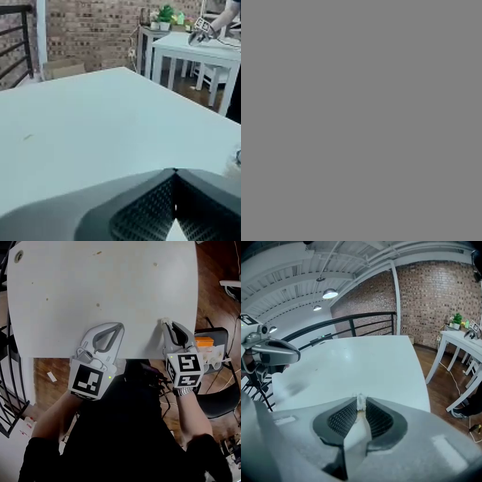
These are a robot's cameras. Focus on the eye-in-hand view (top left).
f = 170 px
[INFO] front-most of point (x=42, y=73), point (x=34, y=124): point (x=34, y=124)
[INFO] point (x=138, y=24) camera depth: 2.11 m
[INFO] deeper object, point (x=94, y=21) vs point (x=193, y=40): point (x=94, y=21)
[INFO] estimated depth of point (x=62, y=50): 2.29 m
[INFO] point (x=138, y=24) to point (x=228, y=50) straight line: 1.47 m
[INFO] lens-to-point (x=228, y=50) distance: 0.99 m
